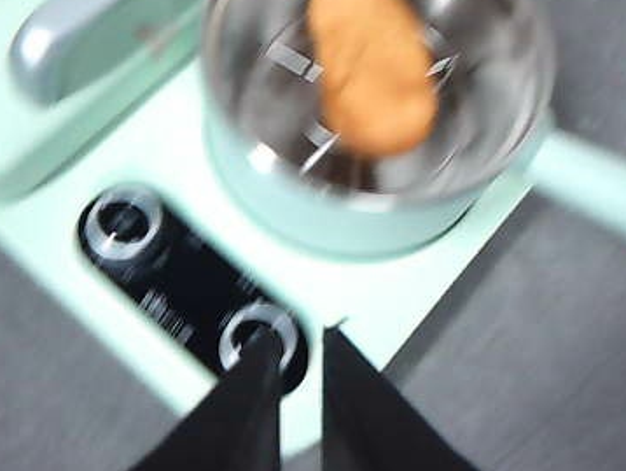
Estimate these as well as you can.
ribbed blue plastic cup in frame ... No
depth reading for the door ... Not visible
